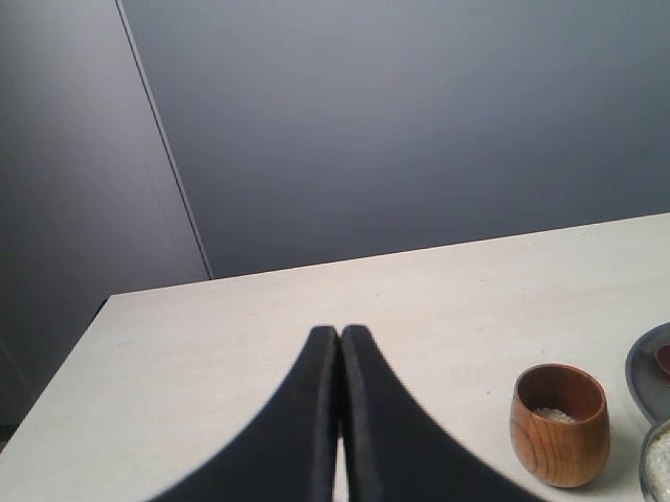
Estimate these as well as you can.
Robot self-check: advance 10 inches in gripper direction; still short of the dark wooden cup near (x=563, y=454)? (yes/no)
No
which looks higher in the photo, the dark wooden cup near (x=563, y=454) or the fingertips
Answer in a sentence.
In the photo, the fingertips appear higher than the dark wooden cup near (x=563, y=454).
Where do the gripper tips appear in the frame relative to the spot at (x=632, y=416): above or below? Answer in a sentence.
In the frame, the gripper tips are above the spot at (x=632, y=416).
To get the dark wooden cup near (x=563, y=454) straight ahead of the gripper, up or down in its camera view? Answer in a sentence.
For the jaws to point directly at the dark wooden cup near (x=563, y=454), the camera frame direction is down.
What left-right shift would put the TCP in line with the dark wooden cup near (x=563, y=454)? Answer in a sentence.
Measured left/right from the fingertips, the dark wooden cup near (x=563, y=454) sits 7 inches right.
